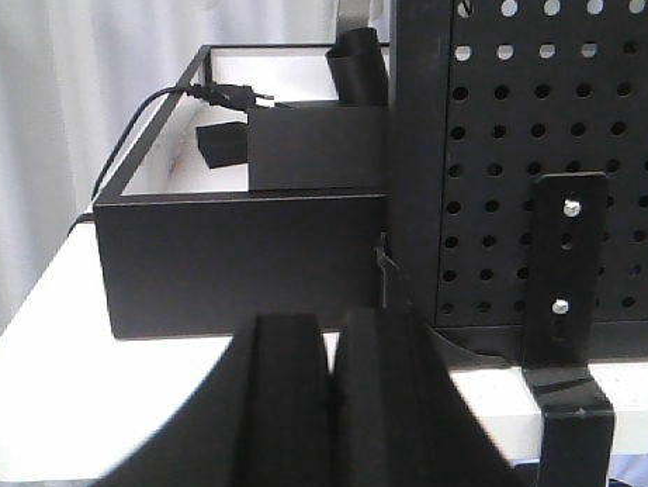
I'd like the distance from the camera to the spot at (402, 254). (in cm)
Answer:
Maybe 29.4 cm.
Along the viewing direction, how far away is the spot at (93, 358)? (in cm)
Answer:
33.6 cm.
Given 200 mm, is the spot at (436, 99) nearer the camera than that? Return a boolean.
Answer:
false
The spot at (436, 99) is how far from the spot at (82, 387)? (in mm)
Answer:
roughly 200 mm
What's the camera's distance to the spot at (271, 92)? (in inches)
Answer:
It's 26.2 in away.
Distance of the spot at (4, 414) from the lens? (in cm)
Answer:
Roughly 30.3 cm from the viewpoint.
